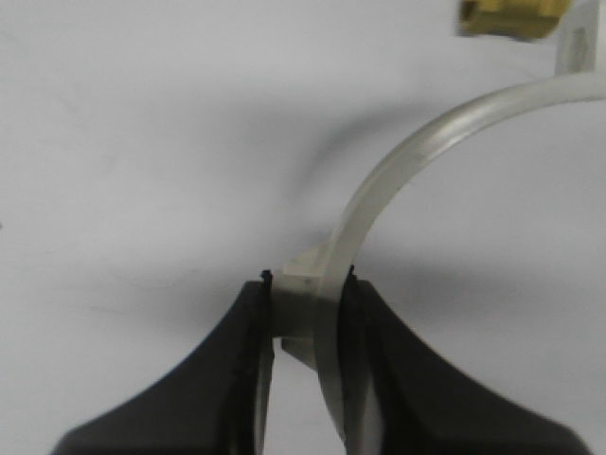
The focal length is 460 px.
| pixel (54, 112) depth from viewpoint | 19 cm |
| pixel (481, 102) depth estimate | 11 cm |
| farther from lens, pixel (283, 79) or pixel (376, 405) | Pixel (283, 79) |
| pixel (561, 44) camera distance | 13 cm |
